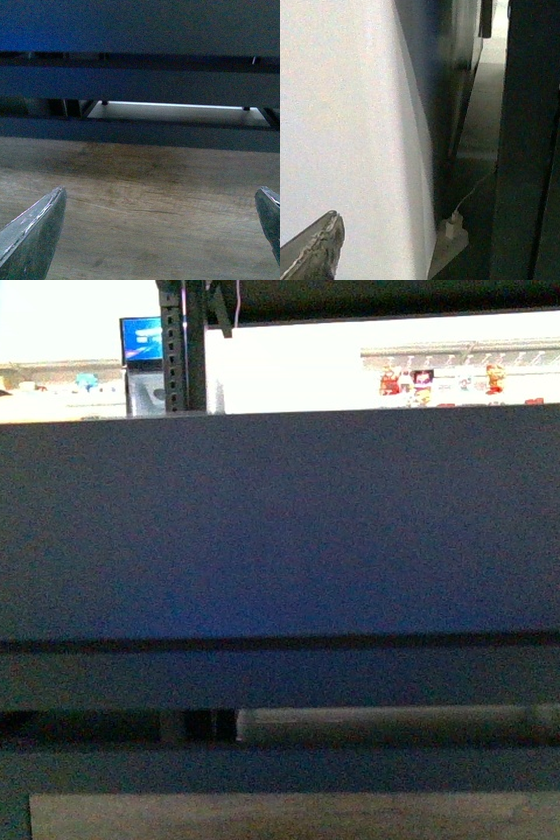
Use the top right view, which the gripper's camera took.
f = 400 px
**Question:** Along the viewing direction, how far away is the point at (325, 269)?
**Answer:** 9cm

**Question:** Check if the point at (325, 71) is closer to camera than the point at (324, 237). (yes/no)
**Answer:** No

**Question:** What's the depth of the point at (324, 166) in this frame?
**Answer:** 29cm

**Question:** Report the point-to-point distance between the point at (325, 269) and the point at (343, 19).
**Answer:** 16cm

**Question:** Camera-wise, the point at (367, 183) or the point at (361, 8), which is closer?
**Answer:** The point at (361, 8)

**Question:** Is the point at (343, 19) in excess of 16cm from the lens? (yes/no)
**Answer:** Yes

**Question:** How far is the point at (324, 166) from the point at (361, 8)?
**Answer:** 11cm

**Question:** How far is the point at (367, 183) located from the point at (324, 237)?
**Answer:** 20cm

